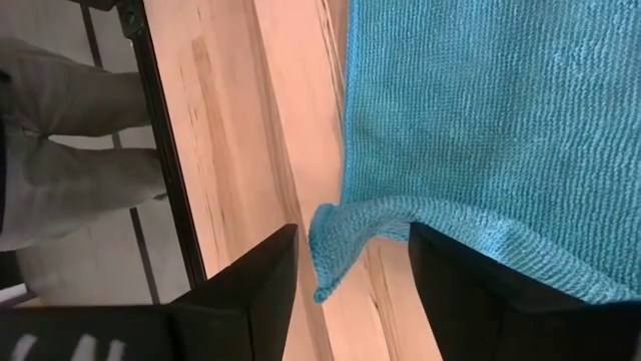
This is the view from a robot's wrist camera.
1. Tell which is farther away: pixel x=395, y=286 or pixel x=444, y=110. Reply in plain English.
As for pixel x=395, y=286 and pixel x=444, y=110, the farther away is pixel x=395, y=286.
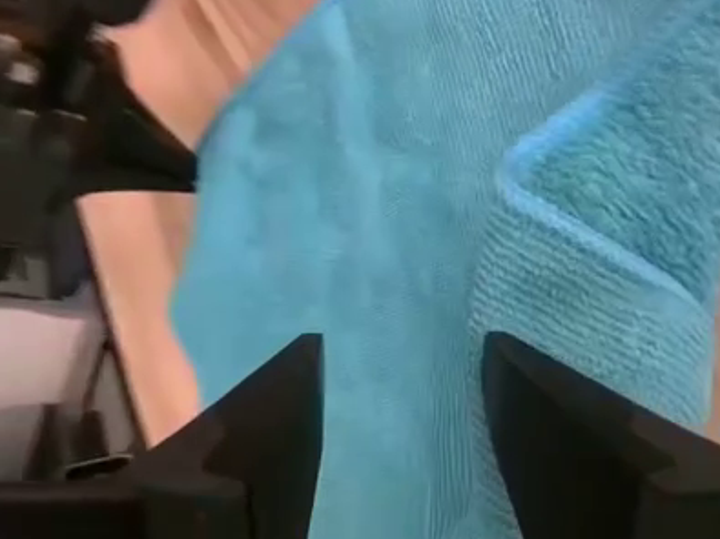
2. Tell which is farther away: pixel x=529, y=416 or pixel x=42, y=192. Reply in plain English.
As for pixel x=529, y=416 and pixel x=42, y=192, the farther away is pixel x=42, y=192.
